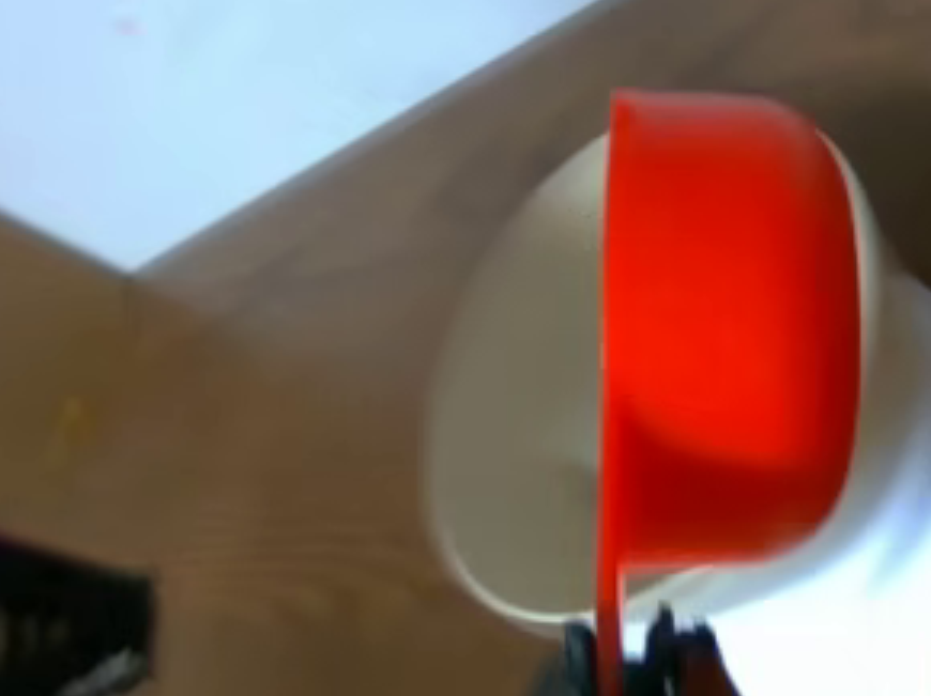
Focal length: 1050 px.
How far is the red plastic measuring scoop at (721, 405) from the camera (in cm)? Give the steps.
Actual size: about 2.4 cm
Endpoints: (600, 403), (854, 408)
Size in pixels = sqrt((854 - 600)^2 + (408 - 403)^2) = 254 px
Distance = focal length * actual size / size in pixels = 1050 * 2.4 / 254 = 9.9 cm
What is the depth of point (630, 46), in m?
0.561
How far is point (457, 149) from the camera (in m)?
0.649
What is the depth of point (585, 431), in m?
0.380
